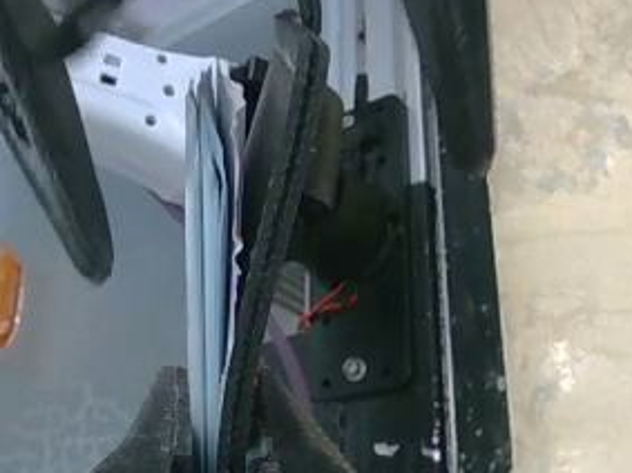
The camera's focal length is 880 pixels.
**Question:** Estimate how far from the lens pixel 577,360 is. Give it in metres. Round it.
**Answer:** About 0.45m from the camera.

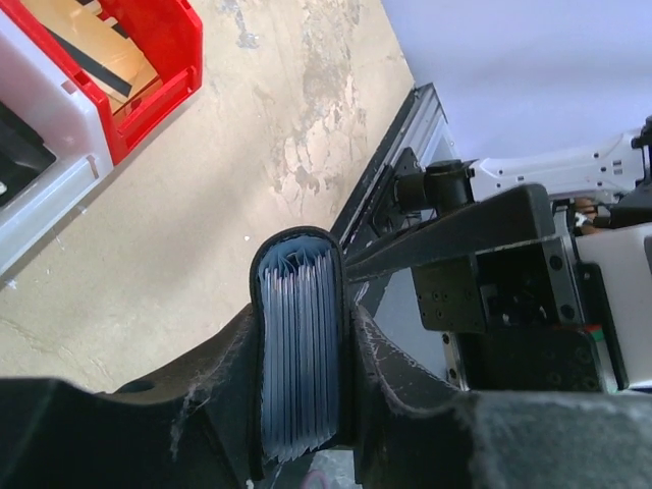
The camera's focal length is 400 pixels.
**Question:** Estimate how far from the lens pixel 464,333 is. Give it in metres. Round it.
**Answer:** About 0.21m from the camera.

